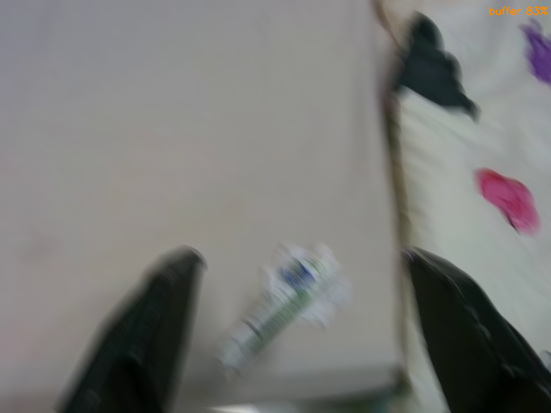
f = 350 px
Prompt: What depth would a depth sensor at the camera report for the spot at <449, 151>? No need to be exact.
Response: Approximately 39 centimetres.

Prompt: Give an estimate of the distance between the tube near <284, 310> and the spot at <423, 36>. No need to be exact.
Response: Approximately 39 centimetres.

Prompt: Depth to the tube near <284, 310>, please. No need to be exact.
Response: Approximately 33 centimetres.

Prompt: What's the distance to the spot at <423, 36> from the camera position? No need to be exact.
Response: Approximately 45 centimetres.

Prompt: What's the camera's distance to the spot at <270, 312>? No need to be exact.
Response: Approximately 33 centimetres.

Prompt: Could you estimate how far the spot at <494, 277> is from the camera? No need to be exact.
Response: Approximately 34 centimetres.

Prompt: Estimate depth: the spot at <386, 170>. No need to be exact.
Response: Approximately 43 centimetres.

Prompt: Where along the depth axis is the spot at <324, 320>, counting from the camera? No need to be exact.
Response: Approximately 34 centimetres.

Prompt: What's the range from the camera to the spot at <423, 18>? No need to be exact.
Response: Approximately 46 centimetres.

